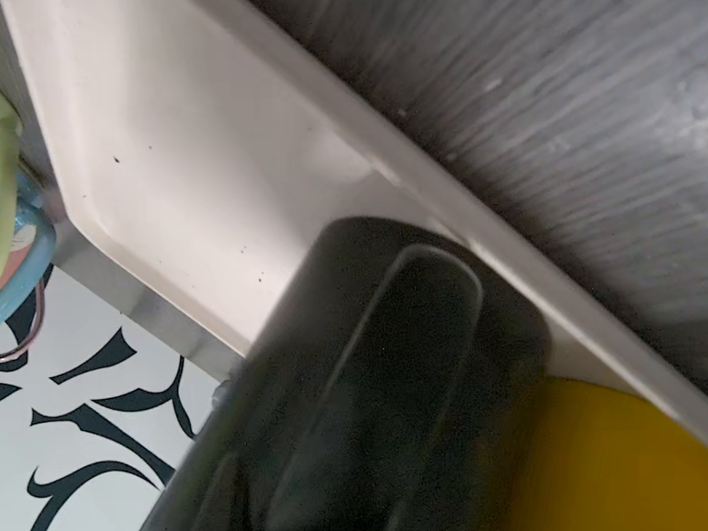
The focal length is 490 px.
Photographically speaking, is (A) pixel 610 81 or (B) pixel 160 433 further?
(B) pixel 160 433

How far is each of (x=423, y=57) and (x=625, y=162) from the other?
1.55 inches

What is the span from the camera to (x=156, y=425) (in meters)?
0.736

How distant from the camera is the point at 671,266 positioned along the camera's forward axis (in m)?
0.103

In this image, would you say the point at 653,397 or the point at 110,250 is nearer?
the point at 653,397

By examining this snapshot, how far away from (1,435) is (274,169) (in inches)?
28.34

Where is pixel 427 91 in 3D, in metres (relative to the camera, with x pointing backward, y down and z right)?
(-0.096, -0.033, 0.014)

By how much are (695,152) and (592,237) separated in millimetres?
29

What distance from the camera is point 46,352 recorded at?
0.688m

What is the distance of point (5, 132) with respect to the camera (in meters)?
0.225

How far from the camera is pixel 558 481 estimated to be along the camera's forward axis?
14.1cm

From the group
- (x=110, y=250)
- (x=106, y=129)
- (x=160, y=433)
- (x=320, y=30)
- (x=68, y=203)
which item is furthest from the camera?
(x=160, y=433)

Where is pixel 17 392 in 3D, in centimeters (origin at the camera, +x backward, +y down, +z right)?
(-66.4, 16.5, -47.1)

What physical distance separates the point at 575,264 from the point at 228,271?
0.596 ft

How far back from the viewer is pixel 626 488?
13.5cm

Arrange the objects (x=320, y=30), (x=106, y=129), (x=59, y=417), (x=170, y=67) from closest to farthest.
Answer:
(x=320, y=30) → (x=170, y=67) → (x=106, y=129) → (x=59, y=417)

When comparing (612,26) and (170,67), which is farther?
(170,67)

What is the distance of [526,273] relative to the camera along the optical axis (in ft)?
0.350

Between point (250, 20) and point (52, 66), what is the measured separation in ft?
0.345

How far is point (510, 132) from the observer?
0.311 feet

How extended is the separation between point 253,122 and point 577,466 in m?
0.123

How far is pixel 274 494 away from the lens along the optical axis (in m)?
0.087

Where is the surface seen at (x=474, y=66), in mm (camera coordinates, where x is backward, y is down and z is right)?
(-86, -33, 21)
